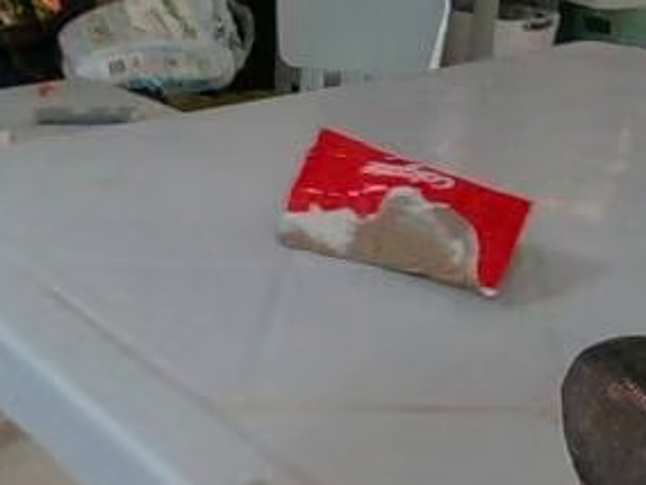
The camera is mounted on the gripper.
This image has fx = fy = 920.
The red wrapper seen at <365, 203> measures 48 millimetres across.
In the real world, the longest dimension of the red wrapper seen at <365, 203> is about 105 millimetres.
